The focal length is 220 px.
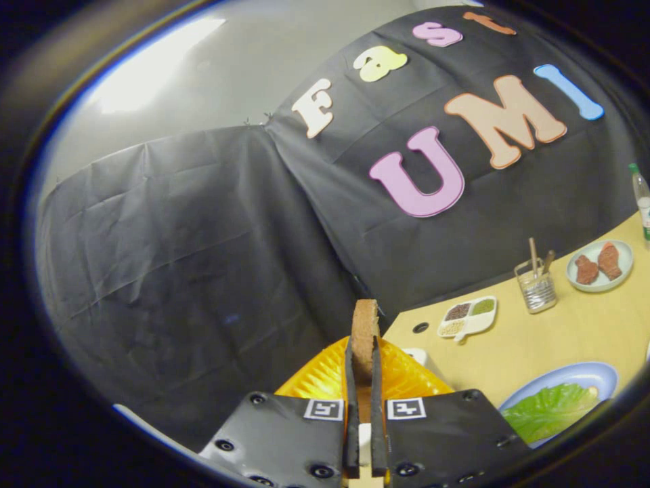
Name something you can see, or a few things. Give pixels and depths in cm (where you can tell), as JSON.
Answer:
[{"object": "yellow-orange ribbed toaster", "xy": [319, 379], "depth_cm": 8.6}, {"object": "clear cup", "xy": [536, 288]}, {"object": "small bottle", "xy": [646, 207]}, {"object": "pale blue plate", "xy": [594, 374]}, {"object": "wooden table", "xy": [556, 338]}]

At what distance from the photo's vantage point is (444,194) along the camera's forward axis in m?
0.711

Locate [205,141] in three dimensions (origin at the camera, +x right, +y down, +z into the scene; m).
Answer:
(-0.660, -0.611, 0.929)

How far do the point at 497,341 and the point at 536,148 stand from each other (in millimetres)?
717

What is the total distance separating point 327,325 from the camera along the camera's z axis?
84.4 centimetres

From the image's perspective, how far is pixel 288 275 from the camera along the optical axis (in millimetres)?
865

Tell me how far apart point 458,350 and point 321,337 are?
1.709 ft

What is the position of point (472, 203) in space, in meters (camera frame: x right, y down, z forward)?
(0.511, -0.173, 0.649)

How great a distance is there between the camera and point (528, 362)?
0.218 meters

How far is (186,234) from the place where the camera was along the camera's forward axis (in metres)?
0.705

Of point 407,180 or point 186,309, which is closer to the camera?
point 186,309

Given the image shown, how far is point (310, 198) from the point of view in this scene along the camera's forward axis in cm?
108.1

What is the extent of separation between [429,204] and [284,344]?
0.799 metres

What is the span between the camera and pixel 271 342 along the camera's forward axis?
692mm

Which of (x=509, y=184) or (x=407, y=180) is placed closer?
(x=509, y=184)

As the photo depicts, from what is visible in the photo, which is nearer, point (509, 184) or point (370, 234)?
point (509, 184)

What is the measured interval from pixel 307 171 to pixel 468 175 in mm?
747

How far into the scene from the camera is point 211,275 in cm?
70.0
